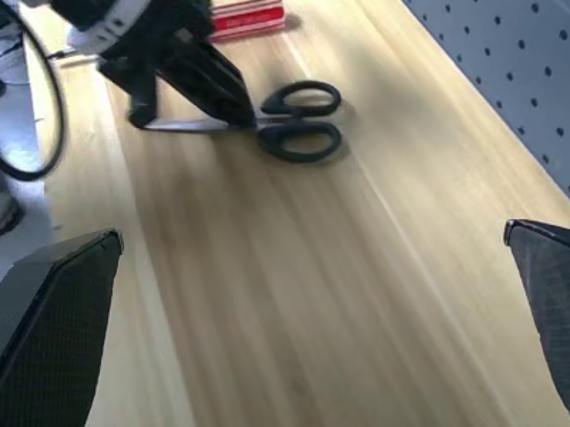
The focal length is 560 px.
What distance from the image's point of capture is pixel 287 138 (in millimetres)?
360

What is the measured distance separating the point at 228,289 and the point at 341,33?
0.219m

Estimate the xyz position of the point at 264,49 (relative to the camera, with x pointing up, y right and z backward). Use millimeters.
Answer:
(121, -15, -411)

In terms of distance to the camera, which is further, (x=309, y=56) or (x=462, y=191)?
(x=309, y=56)

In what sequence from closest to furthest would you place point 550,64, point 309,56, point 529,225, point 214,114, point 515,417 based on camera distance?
point 529,225 → point 515,417 → point 550,64 → point 214,114 → point 309,56

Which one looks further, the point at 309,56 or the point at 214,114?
the point at 309,56

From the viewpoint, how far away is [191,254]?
317 millimetres

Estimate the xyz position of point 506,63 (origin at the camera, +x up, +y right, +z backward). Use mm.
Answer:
(89, 132, -335)

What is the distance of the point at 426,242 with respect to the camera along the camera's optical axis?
0.314m

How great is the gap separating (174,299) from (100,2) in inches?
6.14

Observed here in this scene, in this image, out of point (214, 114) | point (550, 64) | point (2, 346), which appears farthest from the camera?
point (214, 114)

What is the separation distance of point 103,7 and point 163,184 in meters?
0.114

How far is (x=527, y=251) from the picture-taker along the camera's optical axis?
102 mm

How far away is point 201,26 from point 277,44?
0.120 m

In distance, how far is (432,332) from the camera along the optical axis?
0.940 feet

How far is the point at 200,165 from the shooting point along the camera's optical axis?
0.352 m

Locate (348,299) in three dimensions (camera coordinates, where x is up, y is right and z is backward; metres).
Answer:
(-0.045, 0.033, -0.298)

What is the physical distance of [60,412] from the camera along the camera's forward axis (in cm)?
7.5

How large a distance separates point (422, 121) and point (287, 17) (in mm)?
143

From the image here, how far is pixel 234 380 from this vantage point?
277 mm

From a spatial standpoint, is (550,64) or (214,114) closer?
(550,64)

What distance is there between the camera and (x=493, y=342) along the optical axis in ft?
0.927

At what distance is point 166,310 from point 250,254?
0.181ft
